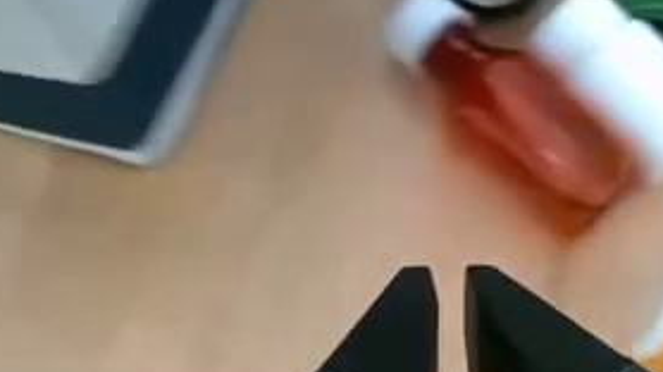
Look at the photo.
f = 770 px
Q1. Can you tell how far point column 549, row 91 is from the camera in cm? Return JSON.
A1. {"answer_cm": 27.4}

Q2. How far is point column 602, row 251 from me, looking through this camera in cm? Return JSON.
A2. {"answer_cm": 28.7}

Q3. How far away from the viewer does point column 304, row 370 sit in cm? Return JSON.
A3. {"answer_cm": 27.2}

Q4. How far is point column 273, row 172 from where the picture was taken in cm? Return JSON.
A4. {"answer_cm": 30.0}

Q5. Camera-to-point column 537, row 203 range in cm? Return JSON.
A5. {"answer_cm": 29.4}

